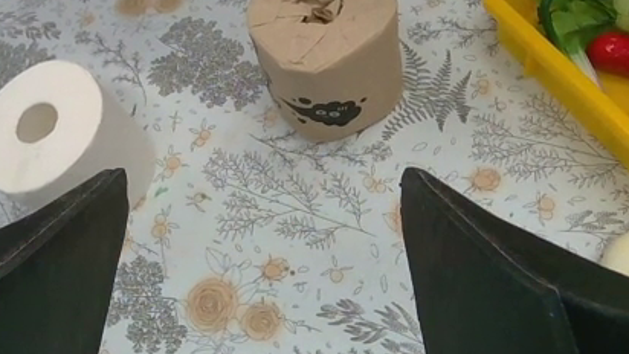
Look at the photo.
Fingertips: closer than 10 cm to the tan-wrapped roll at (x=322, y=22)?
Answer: no
